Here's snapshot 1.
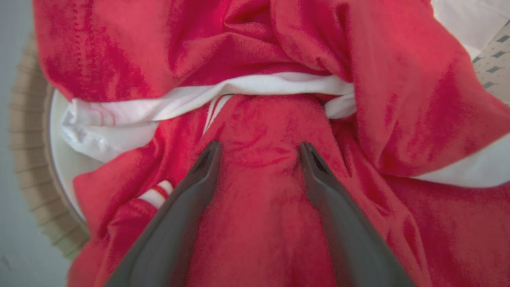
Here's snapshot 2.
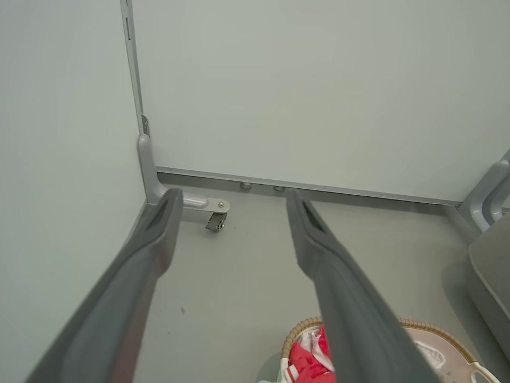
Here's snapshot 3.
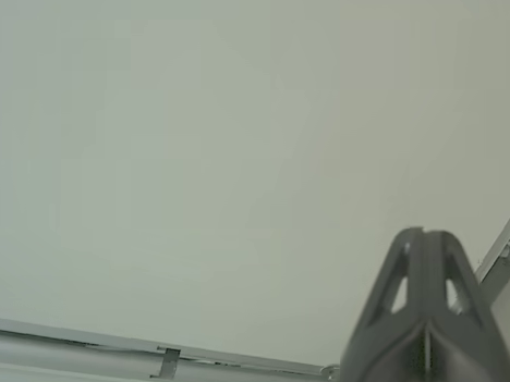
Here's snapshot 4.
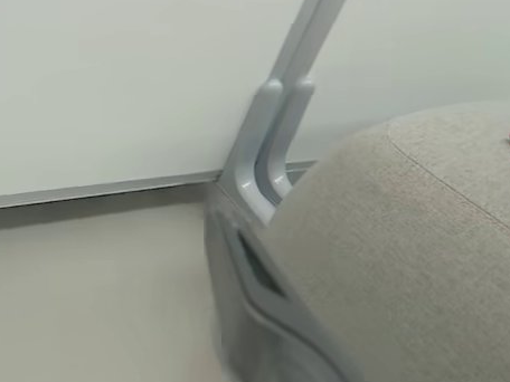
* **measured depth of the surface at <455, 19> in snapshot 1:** 6 inches
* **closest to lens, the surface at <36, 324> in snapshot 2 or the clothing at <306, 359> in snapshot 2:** The surface at <36, 324> in snapshot 2
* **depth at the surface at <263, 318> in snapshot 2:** 21 inches
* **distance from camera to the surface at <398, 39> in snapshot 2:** 20 inches
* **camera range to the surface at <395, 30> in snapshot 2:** 20 inches
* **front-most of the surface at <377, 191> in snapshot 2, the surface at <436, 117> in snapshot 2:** The surface at <436, 117> in snapshot 2
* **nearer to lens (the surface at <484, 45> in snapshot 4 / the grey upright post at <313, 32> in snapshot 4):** The grey upright post at <313, 32> in snapshot 4
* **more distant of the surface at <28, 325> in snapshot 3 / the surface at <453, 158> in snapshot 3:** The surface at <28, 325> in snapshot 3
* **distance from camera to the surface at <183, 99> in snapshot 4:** 28 inches
